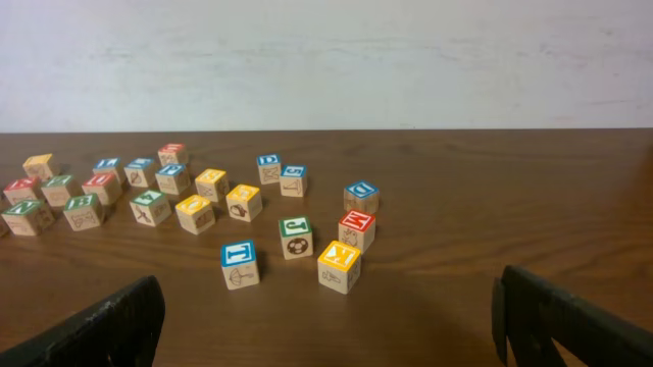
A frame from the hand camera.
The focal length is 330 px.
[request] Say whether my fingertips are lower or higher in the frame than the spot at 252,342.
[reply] The fingertips are higher in the frame.
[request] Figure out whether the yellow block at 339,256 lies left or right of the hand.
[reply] The yellow block at 339,256? right.
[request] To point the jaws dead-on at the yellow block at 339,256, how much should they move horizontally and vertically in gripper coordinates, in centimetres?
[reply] Shift 1.3 cm to the right and 11.4 cm down.
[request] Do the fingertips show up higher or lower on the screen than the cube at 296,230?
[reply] The fingertips are lower in the photo.
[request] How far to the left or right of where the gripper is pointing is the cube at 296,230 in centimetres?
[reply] My estimate is 2.8 cm to the left.
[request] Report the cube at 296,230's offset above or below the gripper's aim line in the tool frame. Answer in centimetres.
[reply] For the arm to point straight at the cube at 296,230, its up/down shift in gripper coordinates is 11.0 cm down.
